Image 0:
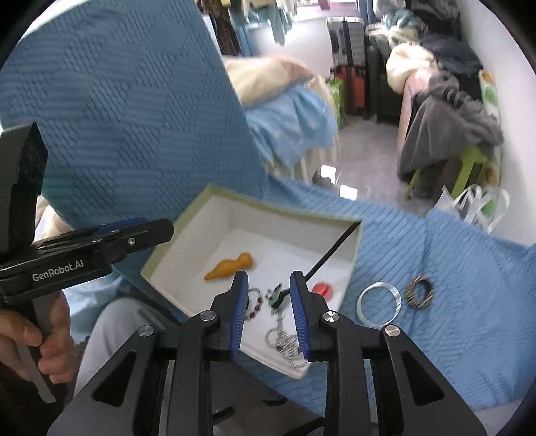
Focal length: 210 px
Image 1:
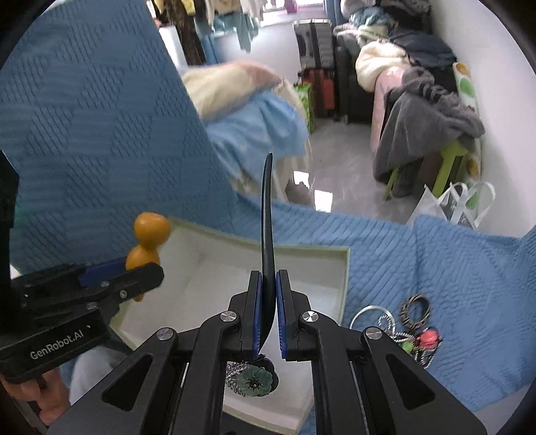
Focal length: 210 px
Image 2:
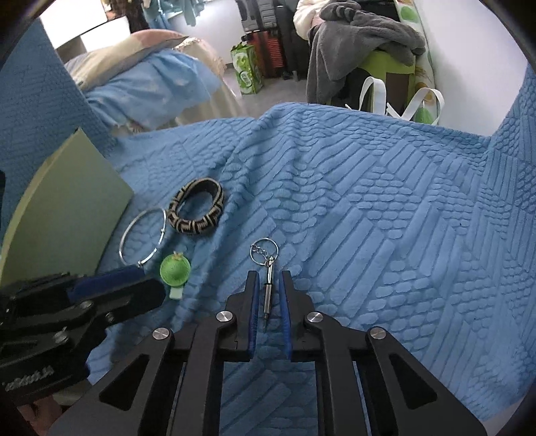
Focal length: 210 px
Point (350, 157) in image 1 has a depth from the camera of 44.0 in.
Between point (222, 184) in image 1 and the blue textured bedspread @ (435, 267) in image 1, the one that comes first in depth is the blue textured bedspread @ (435, 267) in image 1.
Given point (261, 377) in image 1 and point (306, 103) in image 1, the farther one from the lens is point (306, 103) in image 1.
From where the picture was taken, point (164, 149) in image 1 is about 10.0 in away.
